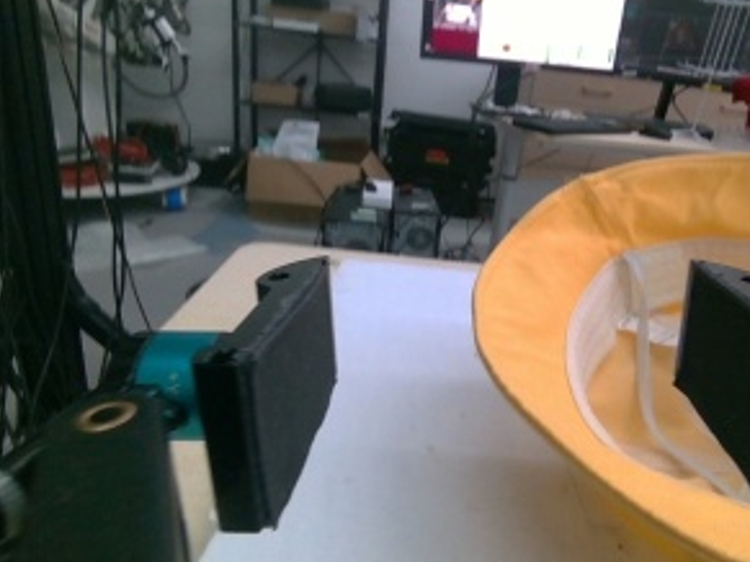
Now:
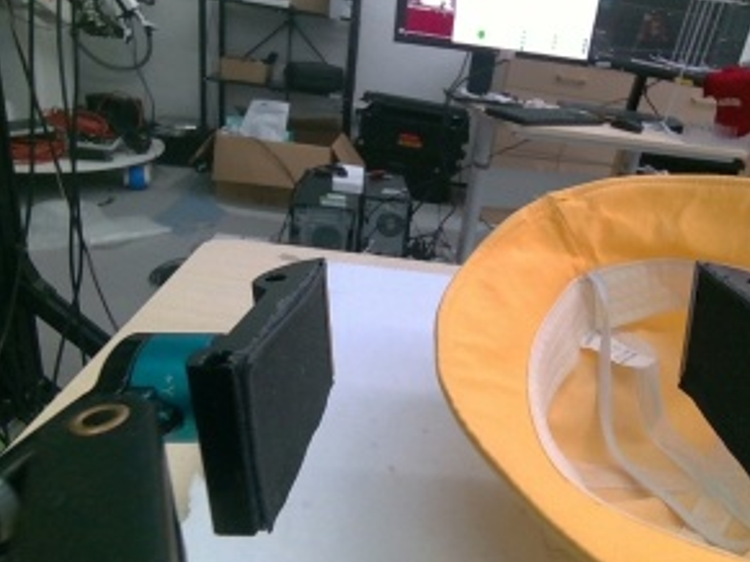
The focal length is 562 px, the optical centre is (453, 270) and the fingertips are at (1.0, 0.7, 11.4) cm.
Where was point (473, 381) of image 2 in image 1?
[512, 352]
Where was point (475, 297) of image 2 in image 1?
[511, 276]
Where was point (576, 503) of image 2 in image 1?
[621, 465]
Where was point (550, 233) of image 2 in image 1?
[583, 215]
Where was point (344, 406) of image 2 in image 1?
[381, 391]
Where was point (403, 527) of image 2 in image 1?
[444, 502]
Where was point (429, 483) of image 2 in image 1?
[468, 462]
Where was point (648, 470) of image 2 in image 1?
[691, 453]
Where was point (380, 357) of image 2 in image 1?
[416, 345]
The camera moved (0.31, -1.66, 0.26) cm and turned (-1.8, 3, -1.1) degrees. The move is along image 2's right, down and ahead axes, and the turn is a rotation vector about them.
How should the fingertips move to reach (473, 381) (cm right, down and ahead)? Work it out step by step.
Match in image 1: (512, 352)
Lens distortion: small
Corrected for the turn = (512, 352) rotated by (1.8, -3, 1.1) degrees = (481, 335)
Disparity in y = 335 - 381 = -46 px
Pixels from centre = 335 - 270 = 65 px
Depth = (focal length * move down - pixels from centre * move ahead) / disparity = (562 * (-1.66) - 65 * 0.26) / (-46) = (-932.92 - 16.9) / (-46) = -949.82 / (-46) = 20.6 cm
Right of the camera = (x - centre x) * depth / focal length = (473 - 453) * 20.6 / 562 = 0.7 cm
Down from the camera = (y - centre y) * depth / focal length = (381 - 270) * 20.6 / 562 = 4.1 cm
Offset = (right, down, depth) - fingertips = (0.7, 4.1, 20.6) - (1.0, 0.7, 11.4) = (-0.3, 3.4, 9.2) cm
Would the fingertips close on that exact spot? no
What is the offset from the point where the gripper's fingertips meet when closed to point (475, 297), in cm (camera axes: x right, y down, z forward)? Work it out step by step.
Match in image 1: (511, 276)
Lens distortion: small
Corrected for the turn = (511, 276) rotated by (1.8, -3, 1.1) degrees = (481, 259)
Disparity in y = 259 - 297 = -38 px
Pixels from centre = 259 - 270 = -11 px
Depth = (focal length * move down - pixels from centre * move ahead) / disparity = (562 * (-1.66) - (-11) * 0.26) / (-38) = (-932.92 - (-2.86)) / (-38) = -930.06 / (-38) = 24.5 cm
Right of the camera = (x - centre x) * depth / focal length = (475 - 453) * 24.5 / 562 = 1.0 cm
Down from the camera = (y - centre y) * depth / focal length = (297 - 270) * 24.5 / 562 = 1.2 cm
Offset = (right, down, depth) - fingertips = (1.0, 1.2, 24.5) - (1.0, 0.7, 11.4) = (0.0, 0.5, 13.1) cm
Would the fingertips close on that exact spot? no
